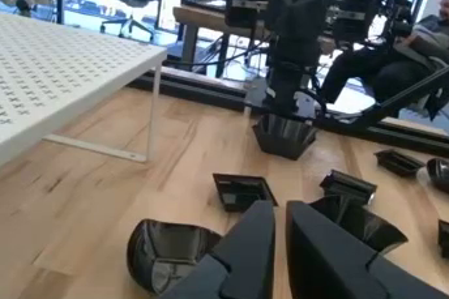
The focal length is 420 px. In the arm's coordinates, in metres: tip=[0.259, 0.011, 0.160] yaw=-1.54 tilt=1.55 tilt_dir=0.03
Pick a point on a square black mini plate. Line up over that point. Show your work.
Square black mini plate: pixel (242, 189)
Where the gripper would land: below the image
Error right in the image ≈ 0.011 m
Error up in the image ≈ 0.324 m
Image right, in the arm's axes = (cos(yaw), sin(yaw)) = (cos(-1.54), sin(-1.54)) = (0.031, -1.000)
Image up, in the arm's axes = (-sin(yaw), cos(yaw)) = (1.000, 0.031)
Move = error right × image right + error up × image up = 0.011 × (0.031, -1.000) + 0.324 × (1.000, 0.031) = (0.324, -0.001) m
New position = tip + move = (0.259, 0.011) + (0.324, -0.001) = (0.583, 0.010) m
Distance to move = √(0.324² + (-0.001)²) = 0.324 m
Lined up already (within 0.02 m)? 0.324 ≥ 0.02, so no
